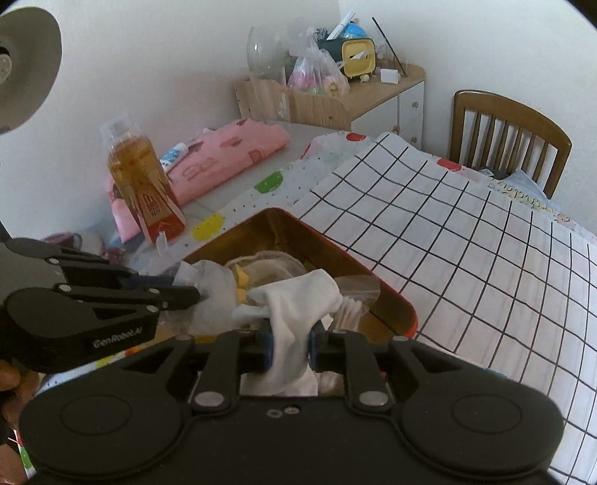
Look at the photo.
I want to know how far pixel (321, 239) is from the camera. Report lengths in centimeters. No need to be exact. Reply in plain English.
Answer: The distance between the lens and pixel (321, 239) is 23 cm.
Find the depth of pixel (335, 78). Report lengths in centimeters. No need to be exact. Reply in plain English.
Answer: The depth of pixel (335, 78) is 59 cm.
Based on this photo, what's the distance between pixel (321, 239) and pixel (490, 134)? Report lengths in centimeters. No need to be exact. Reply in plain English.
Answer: The vector from pixel (321, 239) to pixel (490, 134) has a length of 92 cm.
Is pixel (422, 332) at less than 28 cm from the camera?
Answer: Yep
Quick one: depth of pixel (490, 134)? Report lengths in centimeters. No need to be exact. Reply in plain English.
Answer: The depth of pixel (490, 134) is 72 cm.
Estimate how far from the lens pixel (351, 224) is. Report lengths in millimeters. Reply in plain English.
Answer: The camera sees pixel (351, 224) at a depth of 328 mm.
